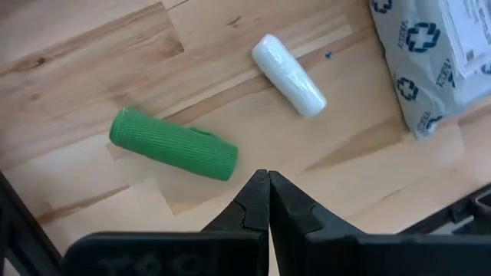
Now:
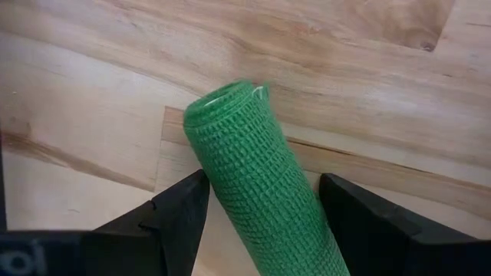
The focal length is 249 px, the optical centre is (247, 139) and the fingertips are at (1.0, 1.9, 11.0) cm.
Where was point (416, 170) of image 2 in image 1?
[220, 92]
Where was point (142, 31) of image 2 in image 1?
[73, 121]
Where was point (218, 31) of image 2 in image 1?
[103, 99]
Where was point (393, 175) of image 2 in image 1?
[216, 99]
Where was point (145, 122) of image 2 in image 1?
[101, 159]
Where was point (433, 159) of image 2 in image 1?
[221, 84]
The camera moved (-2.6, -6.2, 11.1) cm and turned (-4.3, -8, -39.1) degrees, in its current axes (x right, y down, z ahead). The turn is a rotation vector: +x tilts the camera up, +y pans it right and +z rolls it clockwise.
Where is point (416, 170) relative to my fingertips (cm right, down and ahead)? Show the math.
In image 1: (220, 92)
Lens distortion: small
Without the rotation = (220, 92) rotated by (4.3, 8, 39.1) degrees = (295, 78)
Disparity in x = 295 − 416 = -121 px
Pixels from centre = 295 − 247 = 48 px
Depth = (focal length × move right − pixels from centre × move ahead) / disparity = (249 × (-2.6) − 48 × 11.1) / (-121) = (-647.4 − 532.8) / (-121) = -1180.2 / (-121) = 9.8 cm
Right of the camera = (x − centre x) × depth / focal length = (416 − 247) × 9.8 / 249 = 6.7 cm
Down from the camera = (y − centre y) × depth / focal length = (170 − 139) × 9.8 / 249 = 1.2 cm
From the fingertips = (right, down, depth) − fingertips = (6.7, 1.2, 9.8) − (1.0, 1.9, 11.0) = (5.7, -0.7, -1.2) cm
Is that point where the fingertips would close? no
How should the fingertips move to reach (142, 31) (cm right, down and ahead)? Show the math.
In image 1: (73, 121)
Lens distortion: small, but there's too little parallax to triangulate reliably
Estimated depth ≈ 9.7 cm
Right of the camera = (x − centre x) × depth / focal length = (142 − 247) × 9.7 / 249 = -4.1 cm
Down from the camera = (y − centre y) × depth / focal length = (31 − 139) × 9.7 / 249 = -4.2 cm
From the fingertips = (right, down, depth) − fingertips = (-4.1, -4.2, 9.7) − (1.0, 1.9, 11.0) = (-5.1, -6.1, -1.3) cm
Is that point where the fingertips would close? no
